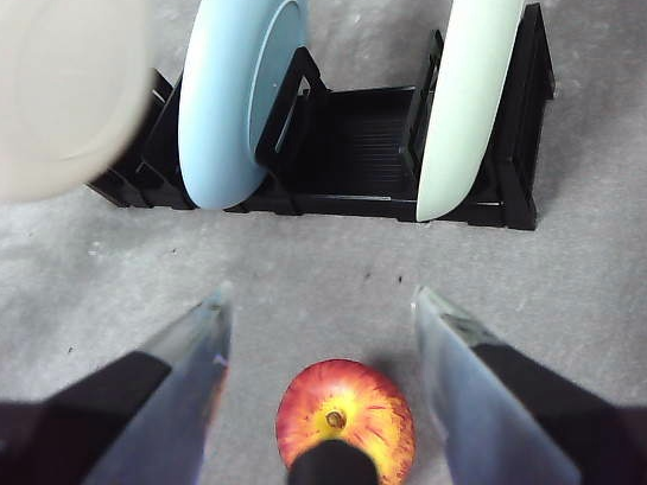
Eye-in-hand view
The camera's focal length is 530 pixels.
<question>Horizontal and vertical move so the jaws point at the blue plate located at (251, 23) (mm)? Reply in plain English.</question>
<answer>42 mm left and 55 mm up, roughly.</answer>
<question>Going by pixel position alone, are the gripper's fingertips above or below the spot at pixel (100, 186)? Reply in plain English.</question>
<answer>In the photo, the gripper's fingertips are below the spot at pixel (100, 186).</answer>
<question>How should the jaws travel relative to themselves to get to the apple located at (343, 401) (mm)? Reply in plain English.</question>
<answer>Looks like 10 mm right, 124 mm down and 104 mm forward.</answer>
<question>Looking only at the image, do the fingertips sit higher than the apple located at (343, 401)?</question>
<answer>Yes.</answer>
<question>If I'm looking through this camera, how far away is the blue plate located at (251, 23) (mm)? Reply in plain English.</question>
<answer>Somewhere near 311 mm.</answer>
